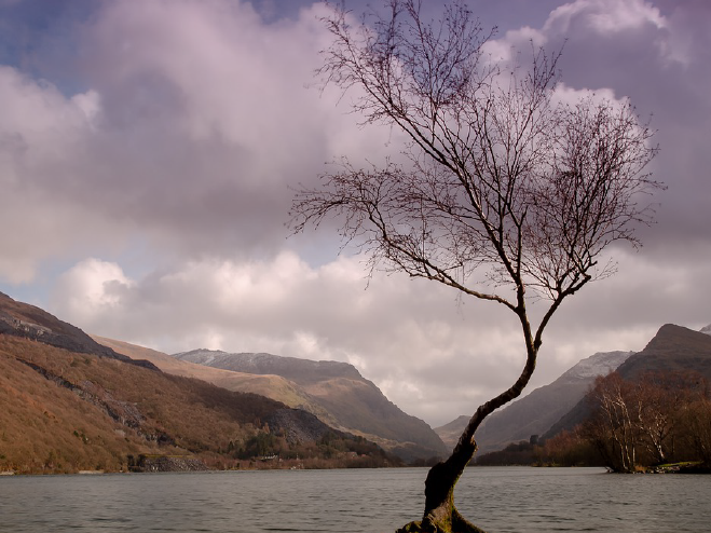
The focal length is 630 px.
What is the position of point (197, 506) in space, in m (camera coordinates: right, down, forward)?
(-14.74, 22.42, 58.02)

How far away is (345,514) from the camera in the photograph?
45737 millimetres

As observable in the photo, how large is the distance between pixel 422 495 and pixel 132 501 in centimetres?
3280

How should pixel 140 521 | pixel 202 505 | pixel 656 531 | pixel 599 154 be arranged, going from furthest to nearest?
pixel 202 505 > pixel 140 521 > pixel 656 531 > pixel 599 154

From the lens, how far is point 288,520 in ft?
131

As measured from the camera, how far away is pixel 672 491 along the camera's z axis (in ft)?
214

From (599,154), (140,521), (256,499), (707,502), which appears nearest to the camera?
(599,154)

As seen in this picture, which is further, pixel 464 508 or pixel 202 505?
pixel 202 505

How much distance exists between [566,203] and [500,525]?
2116 centimetres

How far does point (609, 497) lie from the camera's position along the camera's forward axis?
58.4 m

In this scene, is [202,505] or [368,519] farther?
[202,505]

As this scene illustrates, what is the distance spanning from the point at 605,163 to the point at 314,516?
33.1 m

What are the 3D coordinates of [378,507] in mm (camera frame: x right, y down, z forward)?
(1865, 20384, 53455)

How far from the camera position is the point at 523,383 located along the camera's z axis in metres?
20.8

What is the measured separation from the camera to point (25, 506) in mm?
54348

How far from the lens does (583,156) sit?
20.6 meters

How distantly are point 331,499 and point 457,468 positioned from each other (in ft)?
171

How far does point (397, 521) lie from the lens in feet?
124

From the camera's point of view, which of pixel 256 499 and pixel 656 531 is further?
pixel 256 499

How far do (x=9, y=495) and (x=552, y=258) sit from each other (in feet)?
253

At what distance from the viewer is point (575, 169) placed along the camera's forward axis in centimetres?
2062

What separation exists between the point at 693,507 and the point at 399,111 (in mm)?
38996

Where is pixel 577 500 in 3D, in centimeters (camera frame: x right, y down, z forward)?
(1970, 2080, 5743)
